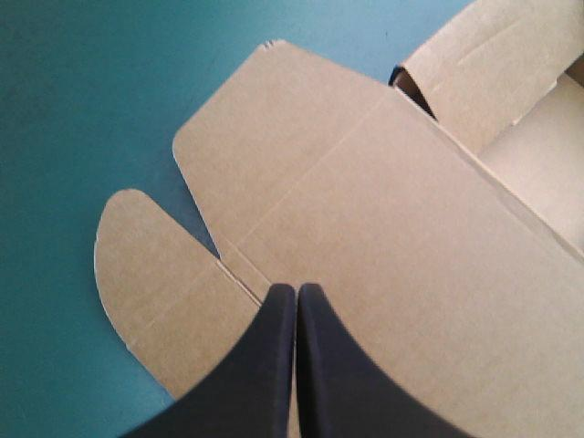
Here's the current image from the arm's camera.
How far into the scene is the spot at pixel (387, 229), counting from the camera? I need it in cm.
33.6

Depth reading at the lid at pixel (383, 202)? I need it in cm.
34.0

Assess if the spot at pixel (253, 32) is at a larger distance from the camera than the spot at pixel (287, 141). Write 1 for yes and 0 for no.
1

